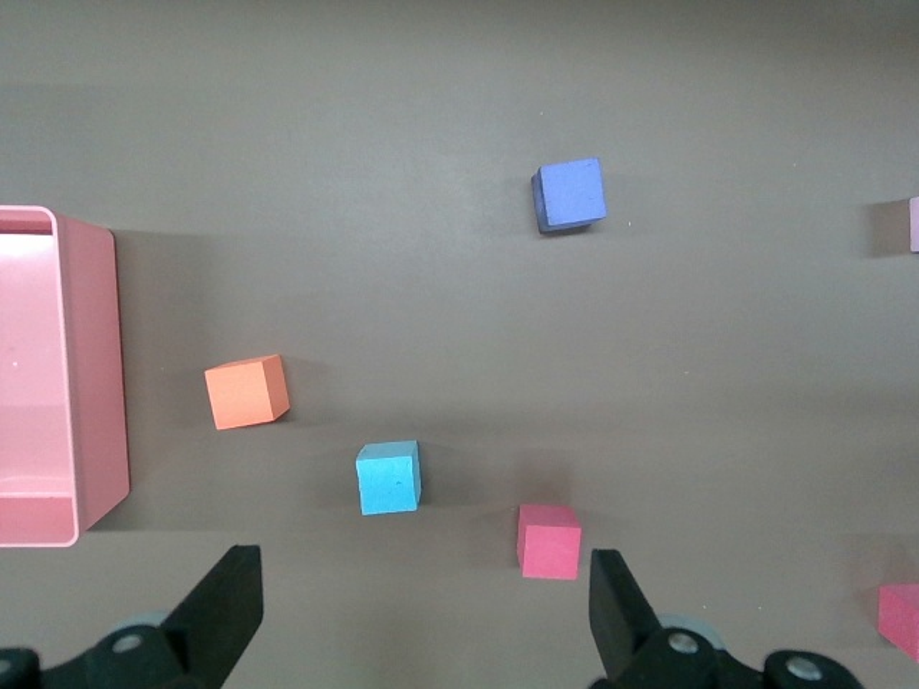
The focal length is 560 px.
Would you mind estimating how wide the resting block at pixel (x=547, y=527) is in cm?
approx. 6.6 cm
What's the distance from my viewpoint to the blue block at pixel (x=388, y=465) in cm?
approx. 57.0 cm
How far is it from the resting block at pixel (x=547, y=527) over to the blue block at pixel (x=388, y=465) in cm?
approx. 17.9 cm
